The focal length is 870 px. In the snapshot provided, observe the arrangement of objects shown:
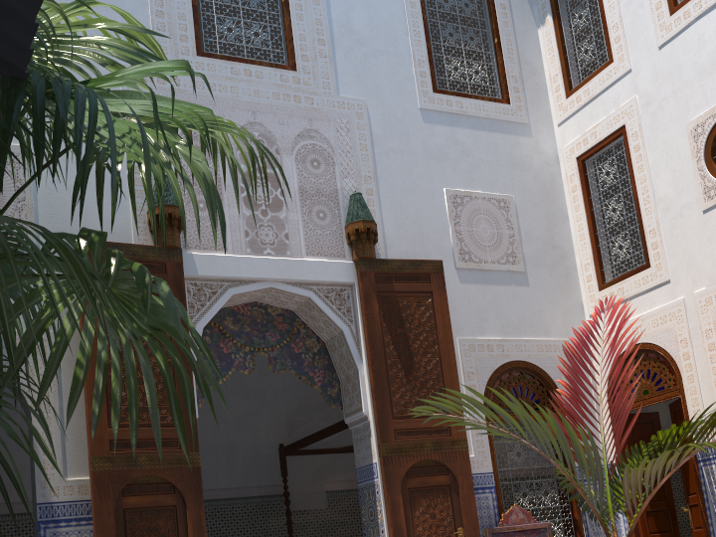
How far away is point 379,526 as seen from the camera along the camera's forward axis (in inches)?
193

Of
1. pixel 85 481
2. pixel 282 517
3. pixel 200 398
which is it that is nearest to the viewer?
pixel 85 481

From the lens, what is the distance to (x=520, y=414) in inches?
180

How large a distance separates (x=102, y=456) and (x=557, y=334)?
3.17 metres

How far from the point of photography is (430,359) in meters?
5.27

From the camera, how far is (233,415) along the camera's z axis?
299 inches

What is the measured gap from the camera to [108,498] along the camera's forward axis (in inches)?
163

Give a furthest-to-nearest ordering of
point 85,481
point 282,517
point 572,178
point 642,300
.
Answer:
point 282,517 > point 572,178 > point 642,300 > point 85,481

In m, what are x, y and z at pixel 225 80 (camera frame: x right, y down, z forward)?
(-0.79, -1.10, 5.42)

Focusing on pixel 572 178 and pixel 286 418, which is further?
pixel 286 418

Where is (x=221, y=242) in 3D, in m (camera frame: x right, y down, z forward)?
(-0.78, -0.15, 5.03)

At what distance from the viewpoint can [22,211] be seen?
4579 mm

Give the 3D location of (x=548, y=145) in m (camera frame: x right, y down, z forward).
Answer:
(1.35, -0.85, 6.47)

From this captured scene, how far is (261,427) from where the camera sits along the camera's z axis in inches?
302

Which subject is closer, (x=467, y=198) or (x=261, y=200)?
(x=261, y=200)

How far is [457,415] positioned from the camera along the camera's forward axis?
17.1 feet

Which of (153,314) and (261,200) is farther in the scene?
(261,200)

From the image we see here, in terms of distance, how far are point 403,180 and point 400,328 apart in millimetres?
1047

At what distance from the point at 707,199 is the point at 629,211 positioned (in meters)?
3.81

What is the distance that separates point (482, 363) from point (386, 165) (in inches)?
55.3

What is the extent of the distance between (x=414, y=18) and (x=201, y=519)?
12.2 feet

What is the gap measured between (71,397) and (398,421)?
202 centimetres

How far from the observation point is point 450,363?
5310 mm
